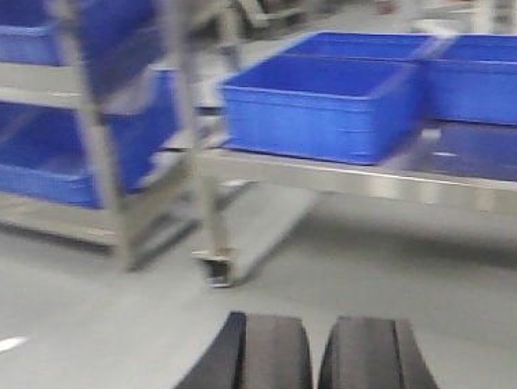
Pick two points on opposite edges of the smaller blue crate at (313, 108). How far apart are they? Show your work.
Actual span ≈ 51.7 cm
Edges: (226, 103), (419, 115)
Span in pixels = √((419 - 226)² + (115 - 103)²) = 193 px
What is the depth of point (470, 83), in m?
1.807
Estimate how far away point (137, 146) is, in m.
2.125
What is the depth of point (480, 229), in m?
2.031
